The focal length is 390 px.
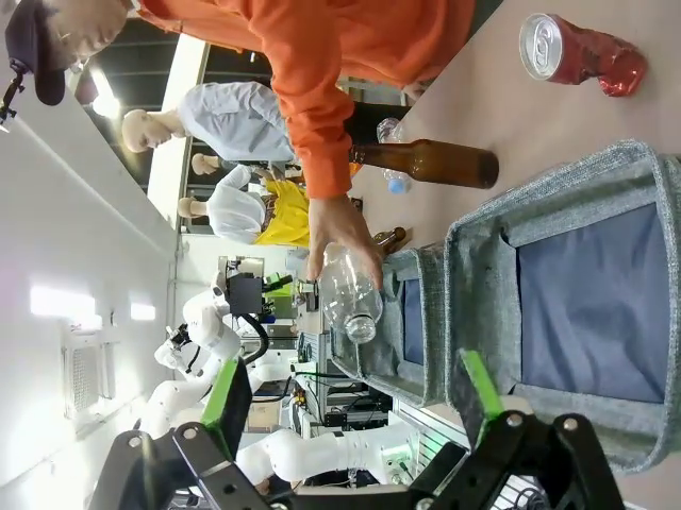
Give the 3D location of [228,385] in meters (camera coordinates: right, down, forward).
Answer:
(-0.038, 0.041, 0.123)

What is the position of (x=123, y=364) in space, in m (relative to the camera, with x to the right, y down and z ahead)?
(-2.098, 0.984, 3.226)

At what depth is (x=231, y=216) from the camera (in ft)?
8.290

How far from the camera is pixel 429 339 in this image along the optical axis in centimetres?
46.6

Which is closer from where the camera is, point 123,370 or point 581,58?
point 581,58

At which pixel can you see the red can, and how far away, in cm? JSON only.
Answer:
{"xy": [580, 51], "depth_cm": 20.5}

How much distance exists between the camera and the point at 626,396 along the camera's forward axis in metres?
0.250

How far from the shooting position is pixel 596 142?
298 mm

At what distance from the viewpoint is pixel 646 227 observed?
24.1cm

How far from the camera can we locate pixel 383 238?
79.2 cm

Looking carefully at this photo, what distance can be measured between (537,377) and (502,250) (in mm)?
153

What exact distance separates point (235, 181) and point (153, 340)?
262.4cm

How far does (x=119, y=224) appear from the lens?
333.1 centimetres

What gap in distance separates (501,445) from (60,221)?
2.910m

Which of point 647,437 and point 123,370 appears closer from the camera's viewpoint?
point 647,437

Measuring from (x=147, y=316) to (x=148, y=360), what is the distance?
0.518 m

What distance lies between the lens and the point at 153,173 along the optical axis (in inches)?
198.08

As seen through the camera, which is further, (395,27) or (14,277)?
(14,277)
